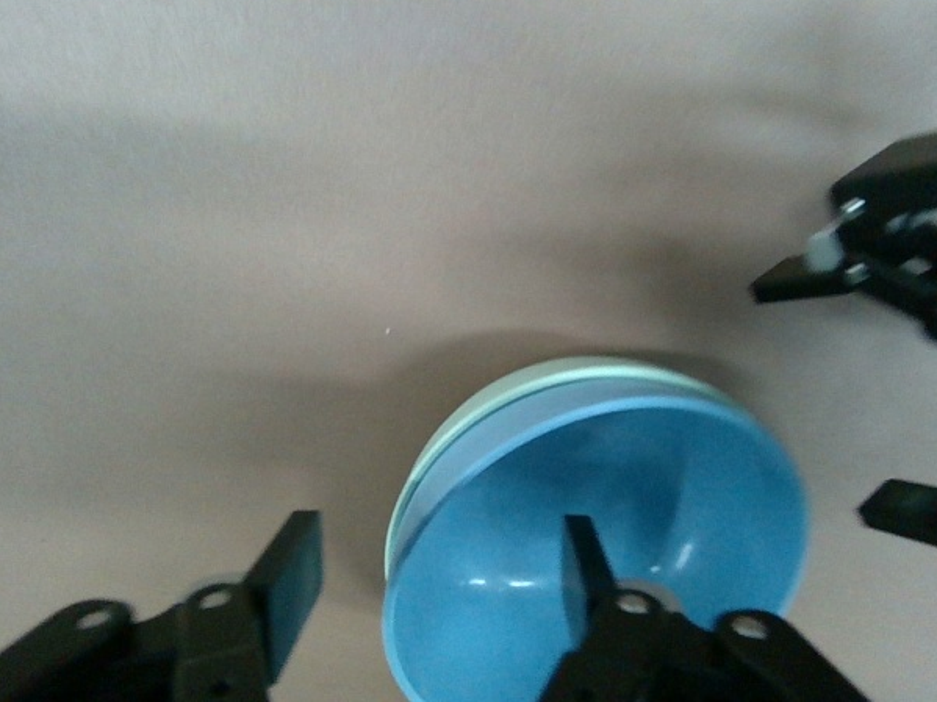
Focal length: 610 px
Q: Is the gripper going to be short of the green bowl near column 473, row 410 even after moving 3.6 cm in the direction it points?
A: no
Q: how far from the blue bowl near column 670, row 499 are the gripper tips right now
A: 10.8 cm
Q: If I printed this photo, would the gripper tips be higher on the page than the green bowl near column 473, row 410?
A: no
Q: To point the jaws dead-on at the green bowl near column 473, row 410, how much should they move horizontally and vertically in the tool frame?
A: right: 0.9 cm, up: 3.7 cm
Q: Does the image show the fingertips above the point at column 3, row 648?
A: yes
